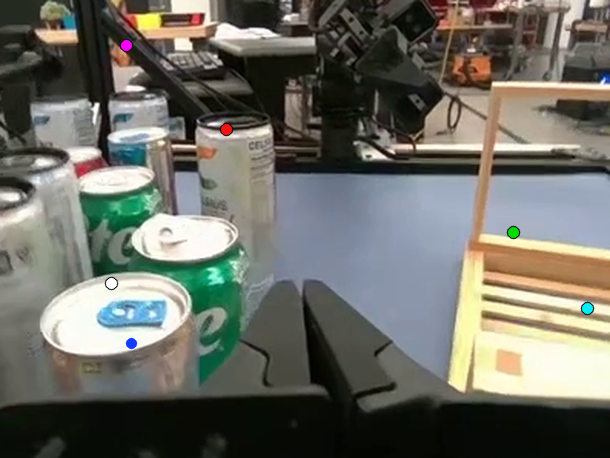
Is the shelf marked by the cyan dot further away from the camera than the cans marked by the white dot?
Yes.
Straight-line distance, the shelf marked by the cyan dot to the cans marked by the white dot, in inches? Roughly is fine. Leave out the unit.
15
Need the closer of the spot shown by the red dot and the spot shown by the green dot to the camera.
spot shown by the red dot
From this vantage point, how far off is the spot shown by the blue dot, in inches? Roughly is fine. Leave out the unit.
6
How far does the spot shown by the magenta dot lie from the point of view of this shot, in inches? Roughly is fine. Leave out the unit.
27
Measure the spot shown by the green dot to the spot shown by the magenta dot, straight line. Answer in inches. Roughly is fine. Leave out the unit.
22
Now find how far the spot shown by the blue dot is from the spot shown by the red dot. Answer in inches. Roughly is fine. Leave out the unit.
9
